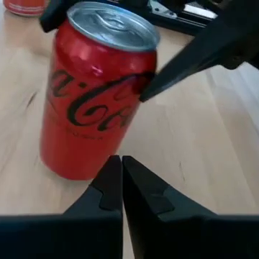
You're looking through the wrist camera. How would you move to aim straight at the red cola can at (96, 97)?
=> 0.4 inches to the left and 1.1 inches up
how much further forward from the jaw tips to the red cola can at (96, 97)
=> approx. 1.1 inches
